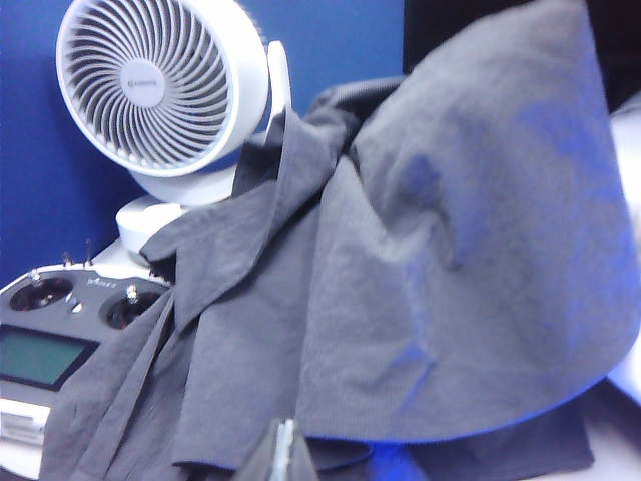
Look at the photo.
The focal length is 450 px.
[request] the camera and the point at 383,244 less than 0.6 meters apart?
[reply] Yes.
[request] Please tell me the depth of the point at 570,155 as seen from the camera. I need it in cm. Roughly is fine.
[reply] 23 centimeters or so.
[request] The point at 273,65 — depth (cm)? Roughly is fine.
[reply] Maybe 50 centimeters.
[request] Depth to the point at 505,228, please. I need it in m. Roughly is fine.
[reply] It's about 0.23 meters away.
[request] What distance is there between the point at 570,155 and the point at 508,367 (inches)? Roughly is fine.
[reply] Looks like 4 inches.
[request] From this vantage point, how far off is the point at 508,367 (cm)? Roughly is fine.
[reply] 21 centimeters.
